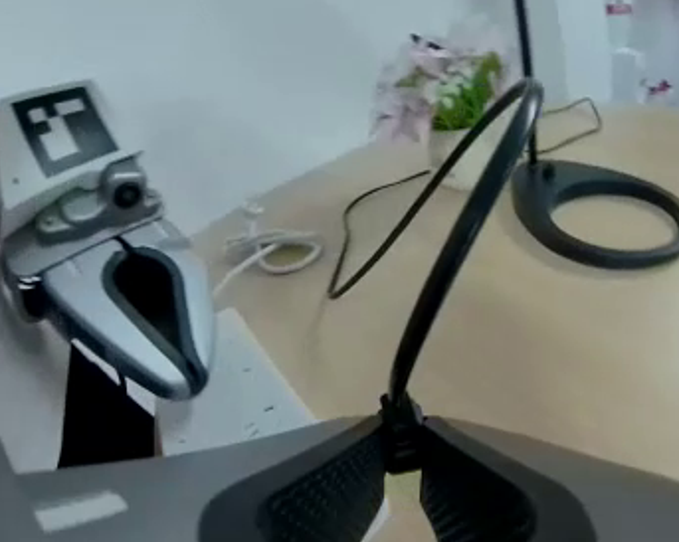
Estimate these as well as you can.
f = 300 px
How far back from the lens is pixel [307, 97]?
=> Approximately 71.1 cm
Find the depth of pixel [301, 161].
=> Approximately 76.6 cm
how far is it pixel [307, 97] to pixel [133, 327]
=> Approximately 73.2 cm
Distance from pixel [436, 139] to pixel [676, 291]?
=> Approximately 27.9 cm
dist pixel [204, 442] to pixel [147, 121]?
=> Approximately 69.3 cm
If I'm looking through this camera, how far away is pixel [204, 442]?
=> Approximately 16.3 cm
Pixel [147, 121] is less than 40 cm from camera, true?
=> No
